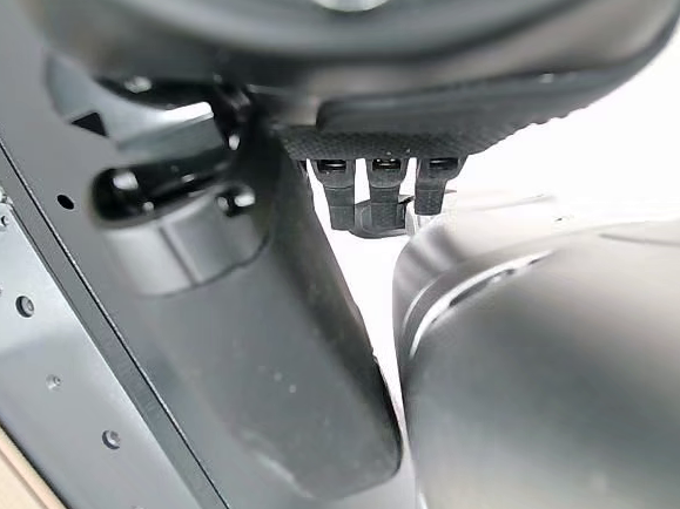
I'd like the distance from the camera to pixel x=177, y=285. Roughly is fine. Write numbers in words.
fifty-three millimetres
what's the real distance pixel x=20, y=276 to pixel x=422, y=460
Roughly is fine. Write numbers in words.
two hundred thirty-nine millimetres
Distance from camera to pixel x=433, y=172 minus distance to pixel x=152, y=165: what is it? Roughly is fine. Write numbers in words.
seventy-four millimetres
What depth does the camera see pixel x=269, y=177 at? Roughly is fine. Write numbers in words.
fifty-six millimetres
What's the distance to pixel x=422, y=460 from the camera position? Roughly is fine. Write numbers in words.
seventy-seven millimetres
